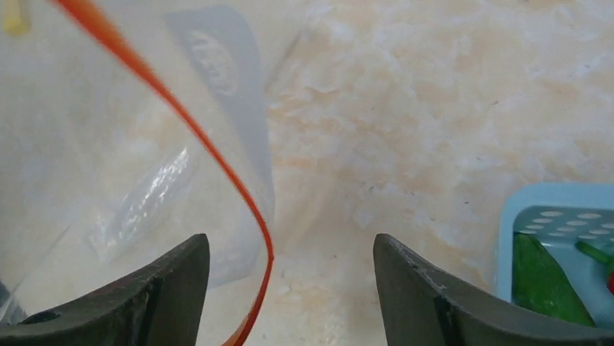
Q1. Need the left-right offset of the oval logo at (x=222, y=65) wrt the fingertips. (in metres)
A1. Looks like 0.066 m to the left.

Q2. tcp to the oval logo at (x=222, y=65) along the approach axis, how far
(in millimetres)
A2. 222 mm forward.

